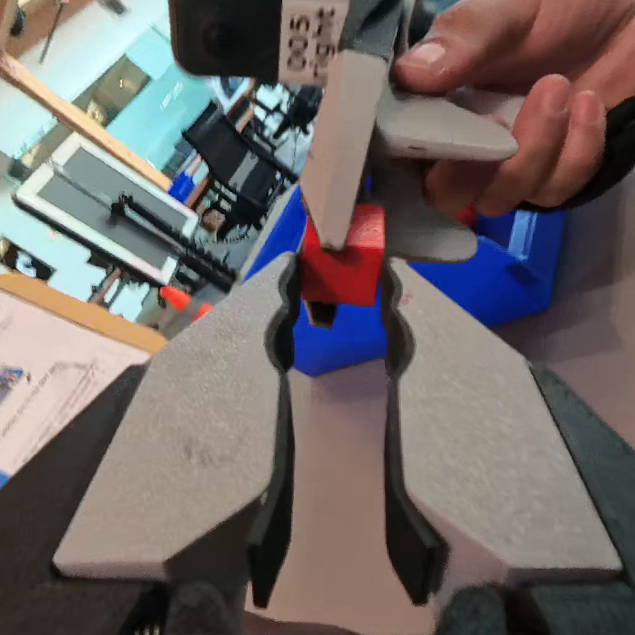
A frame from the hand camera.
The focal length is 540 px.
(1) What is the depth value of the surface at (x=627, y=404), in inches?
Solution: 9.8 in
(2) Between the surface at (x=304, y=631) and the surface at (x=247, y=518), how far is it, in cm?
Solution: 30.9 cm
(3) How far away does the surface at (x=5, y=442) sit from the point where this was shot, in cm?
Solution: 48.7 cm
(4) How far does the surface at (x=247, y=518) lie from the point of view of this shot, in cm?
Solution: 7.0 cm
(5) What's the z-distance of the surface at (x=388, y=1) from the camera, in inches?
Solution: 6.6 in
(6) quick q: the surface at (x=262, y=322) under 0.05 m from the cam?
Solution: no
